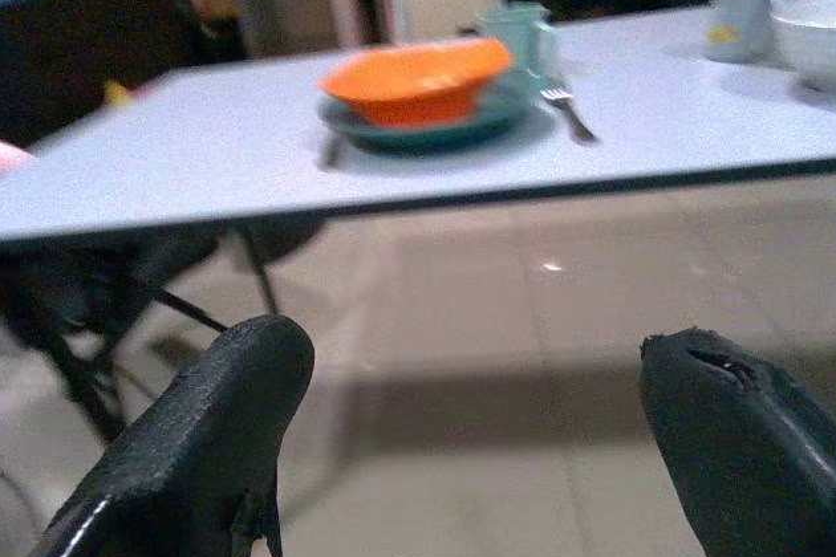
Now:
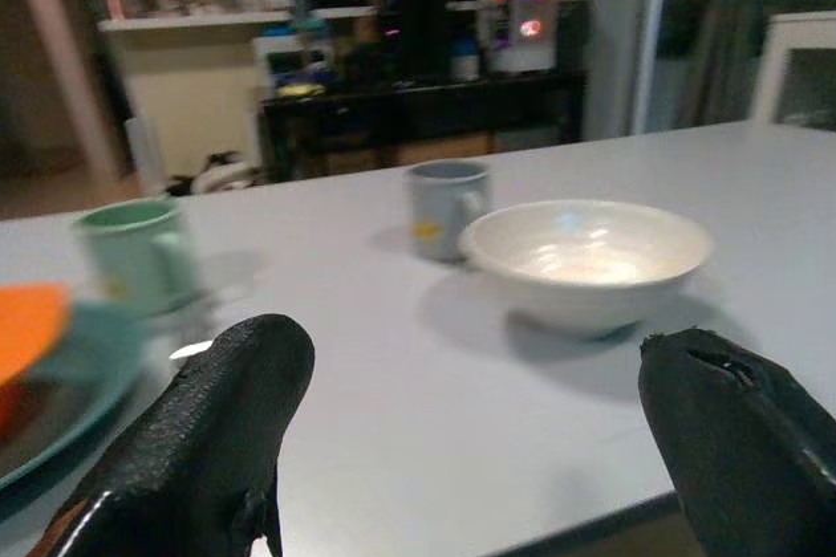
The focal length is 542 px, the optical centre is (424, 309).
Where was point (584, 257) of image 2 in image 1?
out of view
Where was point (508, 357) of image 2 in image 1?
[800, 101]
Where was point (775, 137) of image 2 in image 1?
out of view
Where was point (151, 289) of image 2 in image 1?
[530, 62]
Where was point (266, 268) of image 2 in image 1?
[590, 65]
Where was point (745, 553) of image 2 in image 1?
on the gripper
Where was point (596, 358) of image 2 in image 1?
out of view
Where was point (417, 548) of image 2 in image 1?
[744, 161]
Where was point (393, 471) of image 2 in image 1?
[721, 139]
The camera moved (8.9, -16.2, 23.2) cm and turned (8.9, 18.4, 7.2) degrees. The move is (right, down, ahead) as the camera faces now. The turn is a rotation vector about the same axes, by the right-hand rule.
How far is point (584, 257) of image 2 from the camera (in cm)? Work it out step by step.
Match in image 1: out of view, so can't triangulate
Depth ≈ 39.9 cm
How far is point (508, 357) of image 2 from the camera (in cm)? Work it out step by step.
Match in image 1: (800, 101)
Lens distortion: small
With the camera's turn undone = (800, 101) rotated by (-8.9, -18.4, -7.2) degrees = (555, 187)
Disparity in y = 187 - 357 = -170 px
Pixels from centre = 187 - 309 = -122 px
Depth = (focal length * move down - pixels from centre * move ahead) / disparity = (542 * (-16.2) - (-122) * 23.2) / (-170) = (-8780.4 - (-2830.4)) / (-170) = -5950 / (-170) = 35.0 cm
